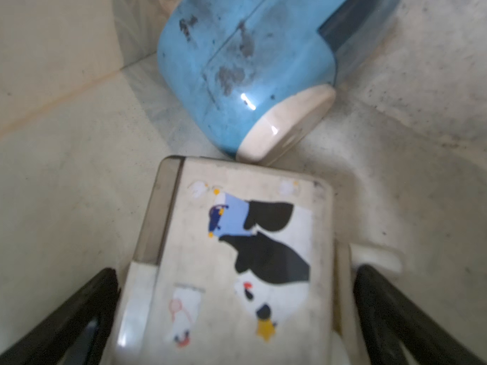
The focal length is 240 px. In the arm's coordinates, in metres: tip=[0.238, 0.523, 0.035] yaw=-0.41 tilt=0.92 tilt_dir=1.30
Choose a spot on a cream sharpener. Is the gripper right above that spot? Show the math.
Cream sharpener: at (232, 242)
Spot straight below the gripper: (233, 286)
Gap right in the image ≈ 0.004 m
Gap up in the image ≈ 0.013 m
Image right, in the arm's axes = (cos(yaw), sin(yaw)) = (cos(-0.41), sin(-0.41)) = (0.917, -0.399)
Image up, in the arm's axes = (-sin(yaw), cos(yaw)) = (0.399, 0.917)
Move = gap right · image right + gap up · image up = 0.004 · (0.917, -0.399) + 0.013 · (0.399, 0.917) = (0.009, 0.010) m
Goal = tip + move = (0.238, 0.523) + (0.009, 0.010) = (0.247, 0.533) m
Length of the move = √(0.009² + 0.010²) = 0.013 m
Lined up (within 0.02 m)? 0.013 < 0.02, so yes
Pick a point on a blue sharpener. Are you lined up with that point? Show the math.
Blue sharpener: at (250, 48)
Spot straight below the gripper: (233, 286)
Gap right in the image ≈ 0.013 m
Gap up in the image ≈ 0.068 m
Image right, in the arm's axes = (cos(yaw), sin(yaw)) = (cos(-0.41), sin(-0.41)) = (0.917, -0.399)
Image up, in the arm's axes = (-sin(yaw), cos(yaw)) = (0.399, 0.917)
Move = gap right · image right + gap up · image up = 0.013 · (0.917, -0.399) + 0.068 · (0.399, 0.917) = (0.039, 0.057) m
Goal = tip + move = (0.238, 0.523) + (0.039, 0.057) = (0.277, 0.580) m
Length of the move = √(0.039² + 0.057²) = 0.069 m
Lined up (within 0.02 m)? 0.069 ≥ 0.02, so no
